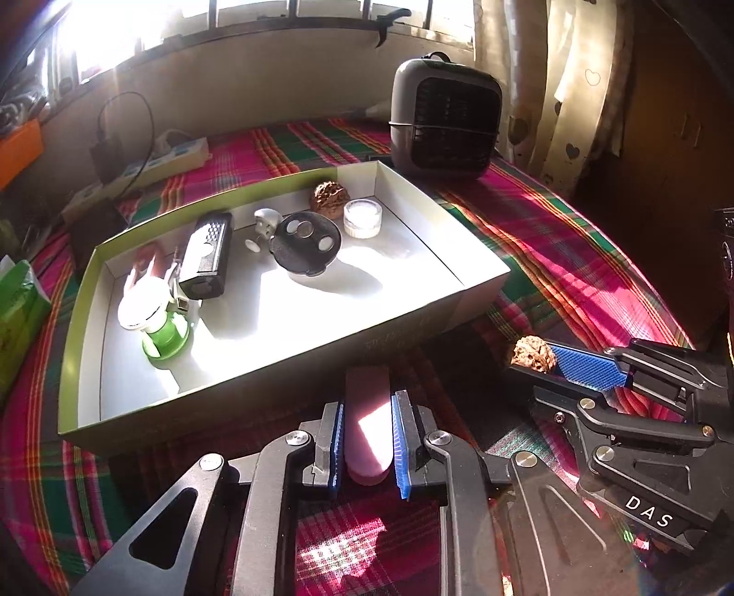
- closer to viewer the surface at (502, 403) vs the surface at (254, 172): The surface at (502, 403)
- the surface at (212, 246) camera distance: 152 mm
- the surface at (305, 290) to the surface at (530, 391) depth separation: 53 mm
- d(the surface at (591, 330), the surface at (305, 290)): 206 mm
